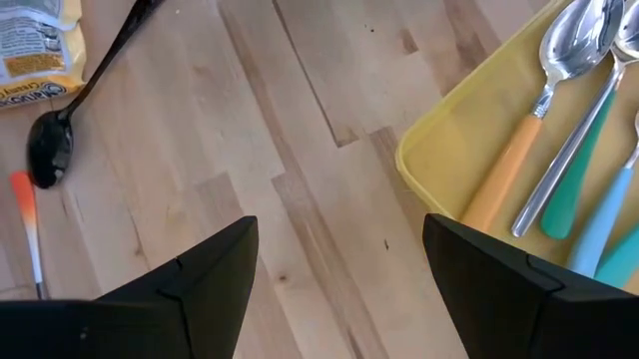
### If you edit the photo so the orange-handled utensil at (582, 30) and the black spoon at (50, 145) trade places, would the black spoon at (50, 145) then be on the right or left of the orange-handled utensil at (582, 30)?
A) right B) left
A

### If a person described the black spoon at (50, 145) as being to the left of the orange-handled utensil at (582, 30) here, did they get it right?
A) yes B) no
A

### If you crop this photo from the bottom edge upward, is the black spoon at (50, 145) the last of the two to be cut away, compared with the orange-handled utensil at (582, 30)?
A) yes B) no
B

